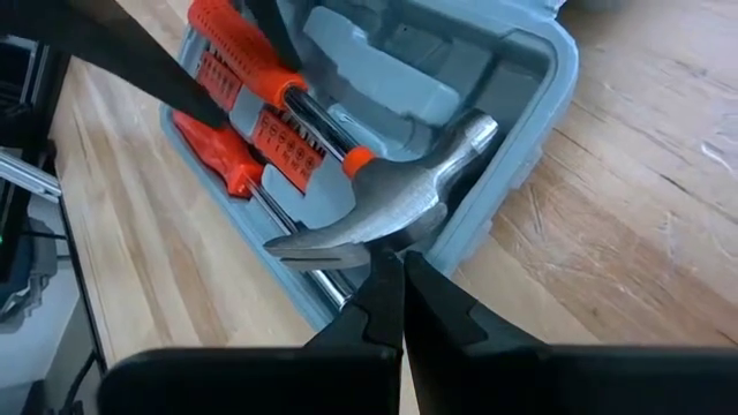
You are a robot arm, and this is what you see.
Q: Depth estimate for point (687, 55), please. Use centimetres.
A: 9.5 centimetres
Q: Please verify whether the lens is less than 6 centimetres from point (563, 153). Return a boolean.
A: False
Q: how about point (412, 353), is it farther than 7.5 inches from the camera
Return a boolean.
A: False
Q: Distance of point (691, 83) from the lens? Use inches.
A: 3.7 inches
